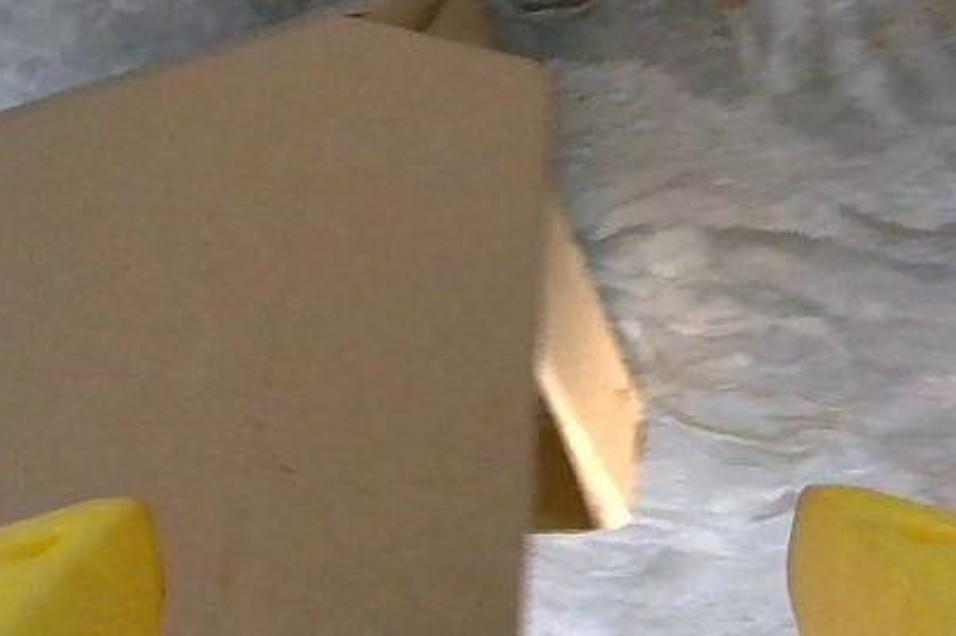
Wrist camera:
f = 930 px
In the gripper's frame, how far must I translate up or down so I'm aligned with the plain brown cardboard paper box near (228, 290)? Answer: Down 2.3cm
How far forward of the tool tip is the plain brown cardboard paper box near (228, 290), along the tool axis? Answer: 8.5cm
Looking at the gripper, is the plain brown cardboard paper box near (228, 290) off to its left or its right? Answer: Left
